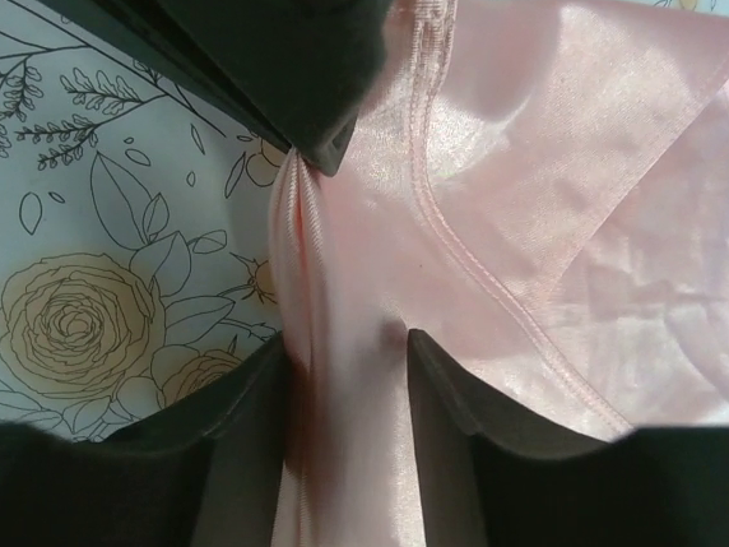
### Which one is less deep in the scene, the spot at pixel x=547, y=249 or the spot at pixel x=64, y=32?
the spot at pixel x=64, y=32

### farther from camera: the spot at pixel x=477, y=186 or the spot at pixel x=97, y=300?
the spot at pixel x=477, y=186

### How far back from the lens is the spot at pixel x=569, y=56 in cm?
roughly 17.3 centimeters

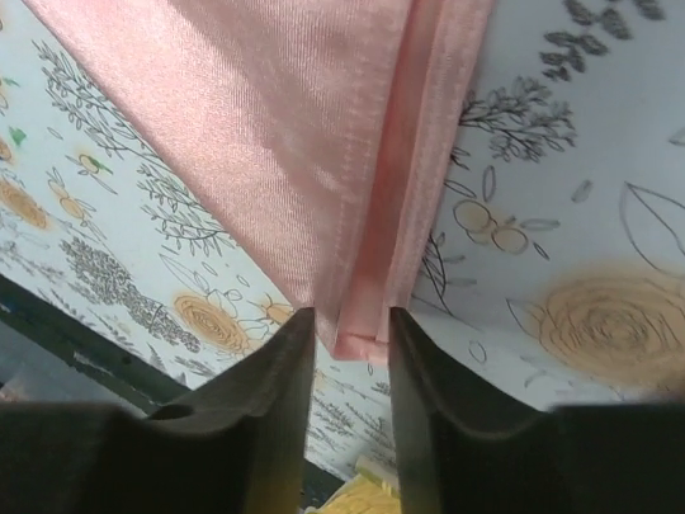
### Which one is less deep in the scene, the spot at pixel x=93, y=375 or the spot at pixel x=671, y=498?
the spot at pixel x=671, y=498

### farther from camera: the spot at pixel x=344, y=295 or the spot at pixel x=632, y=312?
the spot at pixel x=344, y=295

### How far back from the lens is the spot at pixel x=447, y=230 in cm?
roughly 12.4 centimeters

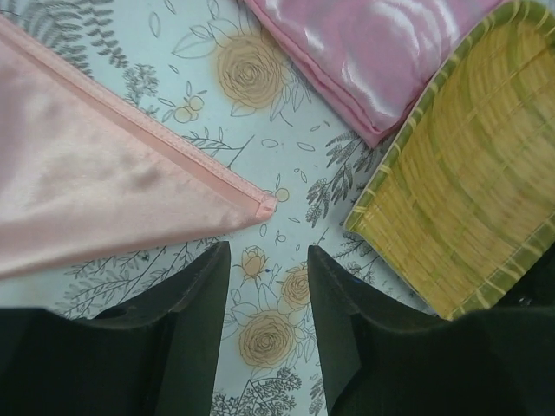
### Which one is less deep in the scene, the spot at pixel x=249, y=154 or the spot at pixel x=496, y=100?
the spot at pixel x=249, y=154

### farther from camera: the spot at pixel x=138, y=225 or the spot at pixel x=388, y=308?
the spot at pixel x=138, y=225

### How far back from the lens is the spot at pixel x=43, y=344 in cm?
roughly 3.4 centimeters

